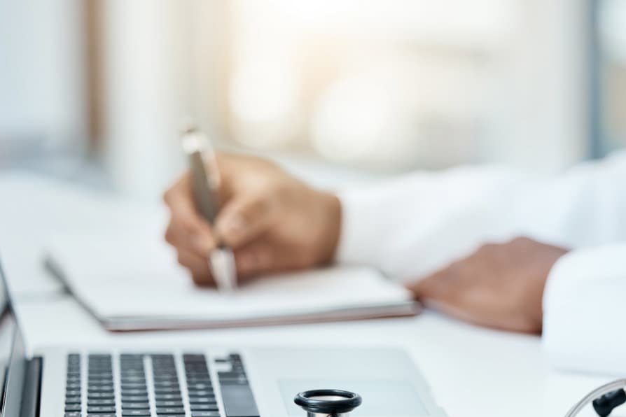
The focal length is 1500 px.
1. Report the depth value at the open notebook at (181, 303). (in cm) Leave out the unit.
139.5
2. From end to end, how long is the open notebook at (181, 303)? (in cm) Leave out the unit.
35.7
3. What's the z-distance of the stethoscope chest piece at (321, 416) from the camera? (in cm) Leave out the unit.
95.2
